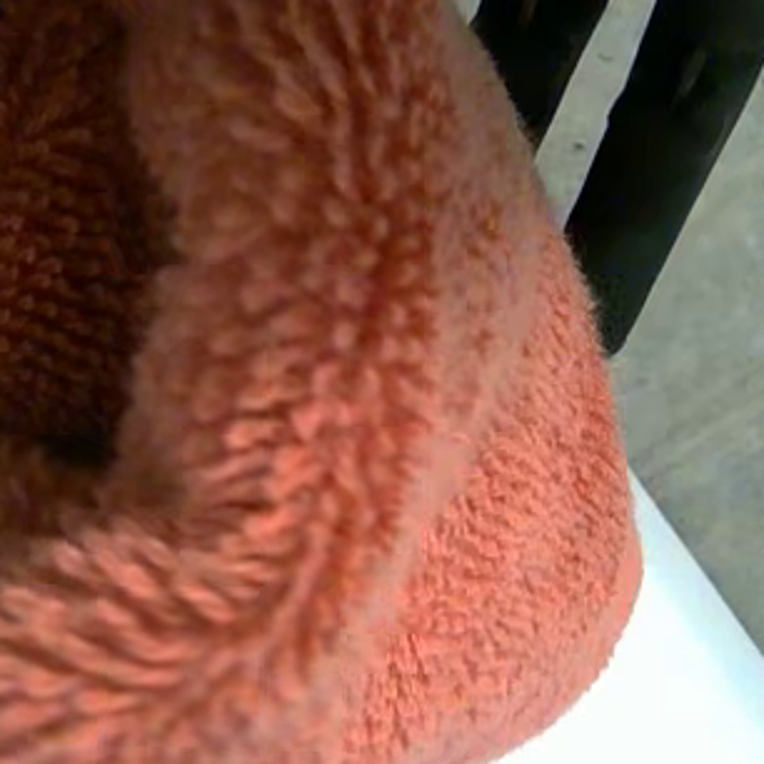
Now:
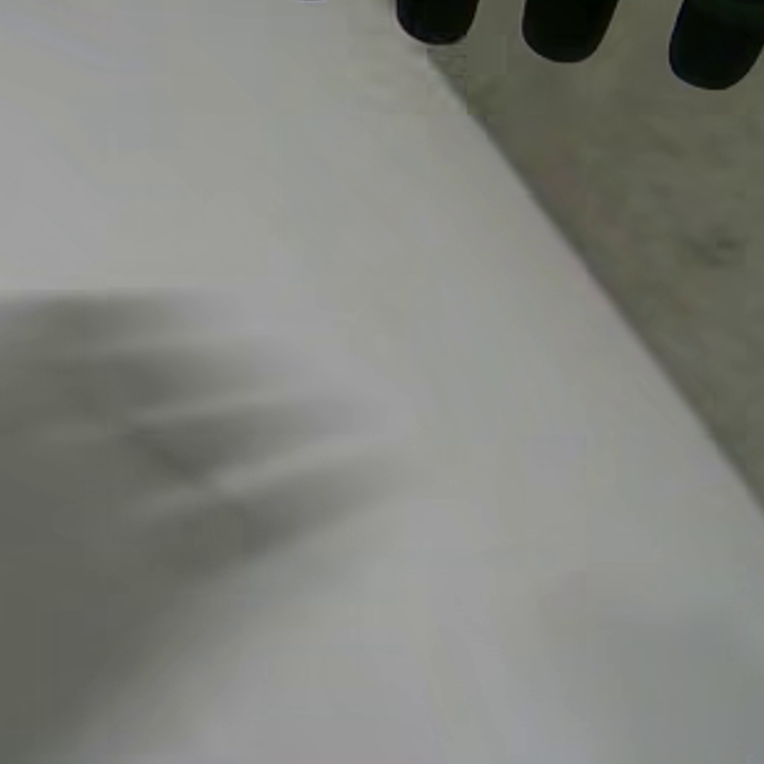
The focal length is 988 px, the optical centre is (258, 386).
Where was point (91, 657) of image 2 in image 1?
out of view
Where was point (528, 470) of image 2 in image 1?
out of view
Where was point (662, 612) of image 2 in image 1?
out of view
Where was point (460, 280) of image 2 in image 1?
out of view
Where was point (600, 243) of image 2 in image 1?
out of view
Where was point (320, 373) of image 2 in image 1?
out of view
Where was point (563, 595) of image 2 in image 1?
out of view
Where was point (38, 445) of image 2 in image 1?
out of view
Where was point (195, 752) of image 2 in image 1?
out of view
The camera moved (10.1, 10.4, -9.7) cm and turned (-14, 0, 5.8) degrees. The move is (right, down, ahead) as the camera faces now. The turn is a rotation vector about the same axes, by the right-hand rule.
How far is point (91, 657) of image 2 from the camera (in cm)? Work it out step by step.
In image 1: out of view, so can't triangulate
Estimated depth ≈ 19.0 cm
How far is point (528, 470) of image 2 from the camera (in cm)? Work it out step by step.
In image 1: out of view, so can't triangulate
Estimated depth ≈ 38.3 cm
